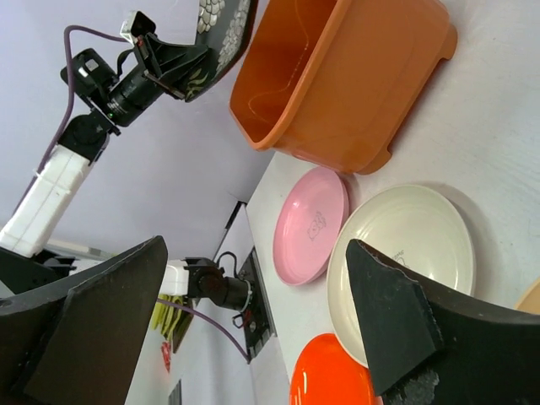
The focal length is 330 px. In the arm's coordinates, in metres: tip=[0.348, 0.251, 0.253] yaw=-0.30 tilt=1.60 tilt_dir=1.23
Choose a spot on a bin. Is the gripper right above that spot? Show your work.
Bin: pixel (334, 73)
Spot straight below the gripper: (536, 343)
Offset right in the image ≈ -0.001 m
Offset up in the image ≈ 0.259 m
Image right, in the arm's axes = (cos(yaw), sin(yaw)) = (cos(-0.30), sin(-0.30)) = (0.955, -0.296)
Image up, in the arm's axes = (-sin(yaw), cos(yaw)) = (0.296, 0.955)
Move = offset right * image right + offset up * image up = -0.001 * (0.955, -0.296) + 0.259 * (0.296, 0.955) = (0.076, 0.248) m
New position = tip + move = (0.348, 0.251) + (0.076, 0.248) = (0.424, 0.499) m
Distance to move = sqrt(0.076^2 + 0.248^2) = 0.259 m
Lined up (within 0.02 m)? 0.259 >= 0.02, so no
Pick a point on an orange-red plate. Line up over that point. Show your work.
Orange-red plate: pixel (326, 377)
Spot straight below the gripper: (536, 343)
Offset right in the image ≈ -0.238 m
Offset up in the image ≈ 0.030 m, after correcting for the viewing angle (in raw pixels, the point is below the landing spot)
Image right, in the arm's axes = (cos(yaw), sin(yaw)) = (cos(-0.30), sin(-0.30)) = (0.955, -0.296)
Image up, in the arm's axes = (-sin(yaw), cos(yaw)) = (0.296, 0.955)
Move = offset right * image right + offset up * image up = -0.238 * (0.955, -0.296) + 0.030 * (0.296, 0.955) = (-0.218, 0.099) m
New position = tip + move = (0.348, 0.251) + (-0.218, 0.099) = (0.130, 0.350) m
Distance to move = sqrt((-0.218)^2 + 0.099^2) = 0.239 m
Lined up already (within 0.02 m)? 0.239 >= 0.02, so no
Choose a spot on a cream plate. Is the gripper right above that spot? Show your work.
Cream plate: pixel (409, 223)
Spot straight below the gripper: (536, 343)
Offset right in the image ≈ -0.058 m
Offset up in the image ≈ 0.150 m
Image right, in the arm's axes = (cos(yaw), sin(yaw)) = (cos(-0.30), sin(-0.30)) = (0.955, -0.296)
Image up, in the arm's axes = (-sin(yaw), cos(yaw)) = (0.296, 0.955)
Move = offset right * image right + offset up * image up = -0.058 * (0.955, -0.296) + 0.150 * (0.296, 0.955) = (-0.011, 0.160) m
New position = tip + move = (0.348, 0.251) + (-0.011, 0.160) = (0.337, 0.411) m
Distance to move = sqrt((-0.011)^2 + 0.160^2) = 0.160 m
Lined up (within 0.02 m)? 0.160 >= 0.02, so no
